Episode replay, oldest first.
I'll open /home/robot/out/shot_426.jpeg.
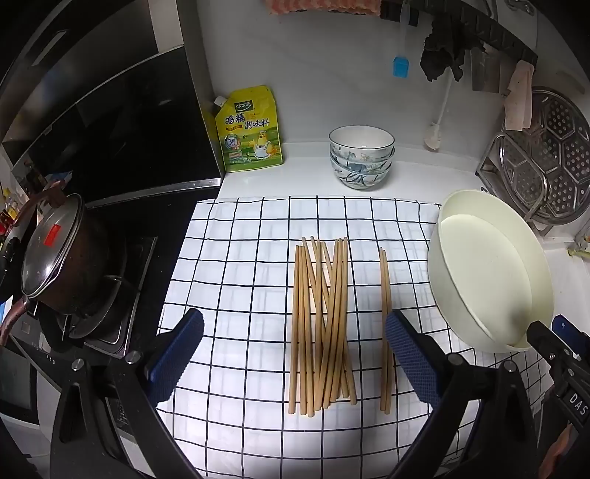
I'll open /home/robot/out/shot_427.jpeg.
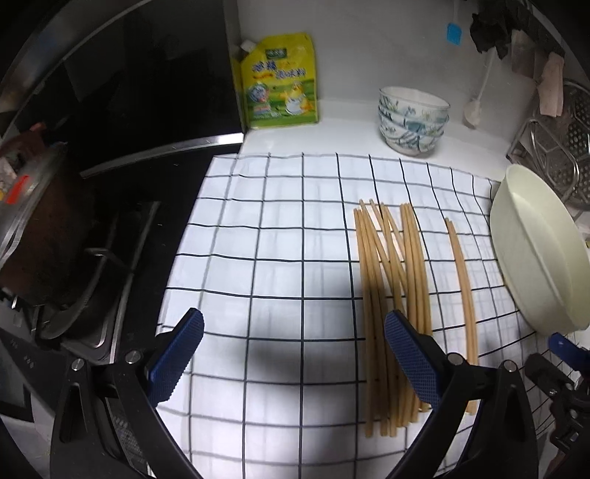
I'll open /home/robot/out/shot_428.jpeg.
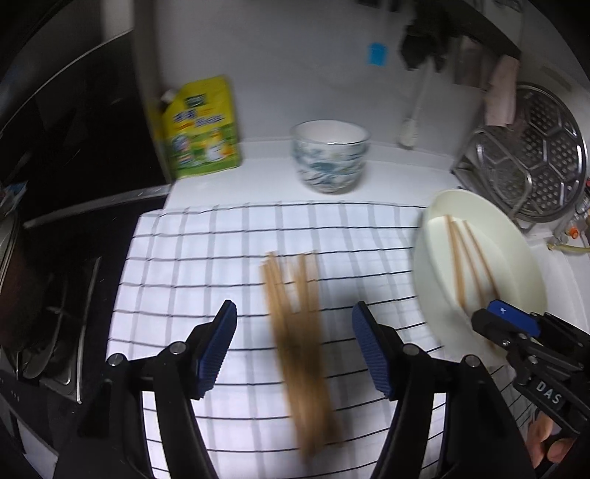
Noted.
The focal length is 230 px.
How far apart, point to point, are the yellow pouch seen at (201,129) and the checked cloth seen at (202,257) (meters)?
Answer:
roughly 0.233 meters
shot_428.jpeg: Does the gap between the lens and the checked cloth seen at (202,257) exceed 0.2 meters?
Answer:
yes
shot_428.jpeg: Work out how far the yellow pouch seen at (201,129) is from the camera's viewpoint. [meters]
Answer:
roughly 0.334 meters
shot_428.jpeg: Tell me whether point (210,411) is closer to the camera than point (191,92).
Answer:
yes
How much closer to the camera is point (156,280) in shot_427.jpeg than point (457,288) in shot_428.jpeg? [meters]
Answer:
0.036 meters
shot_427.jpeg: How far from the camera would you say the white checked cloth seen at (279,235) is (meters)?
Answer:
roughly 0.241 meters
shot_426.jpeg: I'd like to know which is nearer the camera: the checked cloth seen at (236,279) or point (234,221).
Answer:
the checked cloth seen at (236,279)
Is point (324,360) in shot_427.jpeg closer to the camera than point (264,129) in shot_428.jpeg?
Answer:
yes
